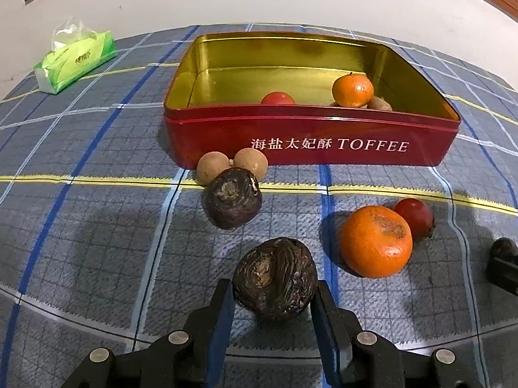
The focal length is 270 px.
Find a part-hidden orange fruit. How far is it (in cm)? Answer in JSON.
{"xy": [375, 235], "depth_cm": 13.0}
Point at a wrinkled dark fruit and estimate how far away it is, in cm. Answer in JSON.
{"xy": [275, 279], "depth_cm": 11.0}
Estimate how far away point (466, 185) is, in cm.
19.9
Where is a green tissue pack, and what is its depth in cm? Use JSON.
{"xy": [79, 48], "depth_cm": 27.8}
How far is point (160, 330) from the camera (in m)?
0.125
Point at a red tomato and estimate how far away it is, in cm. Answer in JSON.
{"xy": [416, 214], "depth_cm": 14.7}
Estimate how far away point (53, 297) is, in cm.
12.6
